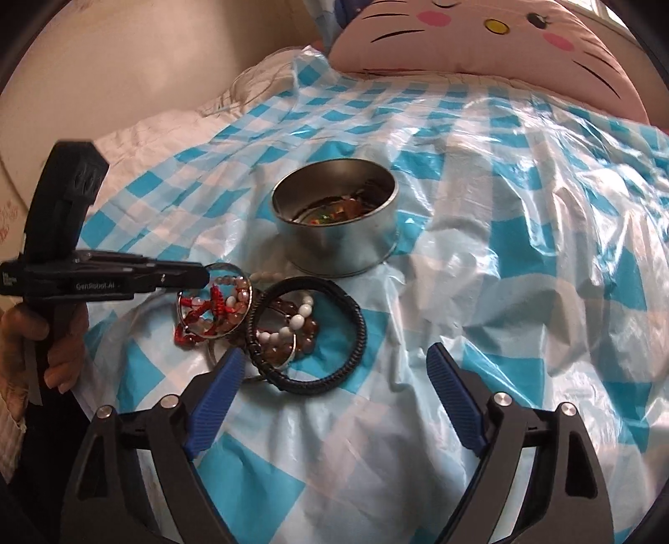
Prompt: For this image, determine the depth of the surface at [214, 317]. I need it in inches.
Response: The distance from the camera to the surface at [214, 317] is 6.3 in.

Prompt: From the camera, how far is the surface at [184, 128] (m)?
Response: From where the picture was taken, the surface at [184, 128] is about 0.414 m away.

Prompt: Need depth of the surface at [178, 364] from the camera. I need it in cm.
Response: The distance between the lens and the surface at [178, 364] is 14.0 cm.

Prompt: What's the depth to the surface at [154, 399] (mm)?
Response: From the lens, the surface at [154, 399] is about 116 mm away.

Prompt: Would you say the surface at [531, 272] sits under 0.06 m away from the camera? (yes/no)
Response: no

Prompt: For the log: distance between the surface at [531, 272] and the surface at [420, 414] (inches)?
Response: Straight-line distance, the surface at [531, 272] to the surface at [420, 414]: 4.5 in.

